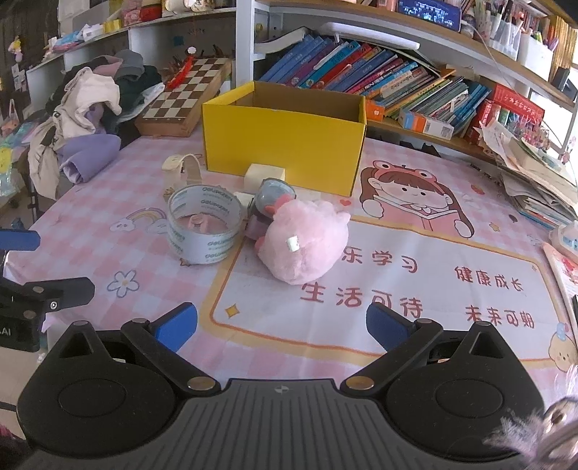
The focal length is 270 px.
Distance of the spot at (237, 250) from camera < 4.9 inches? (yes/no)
no
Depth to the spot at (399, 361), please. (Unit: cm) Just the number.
6.2
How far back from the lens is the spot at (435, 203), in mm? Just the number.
408
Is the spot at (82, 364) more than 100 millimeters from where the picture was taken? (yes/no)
no
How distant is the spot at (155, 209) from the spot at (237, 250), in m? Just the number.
0.146
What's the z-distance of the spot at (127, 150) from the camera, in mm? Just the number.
497
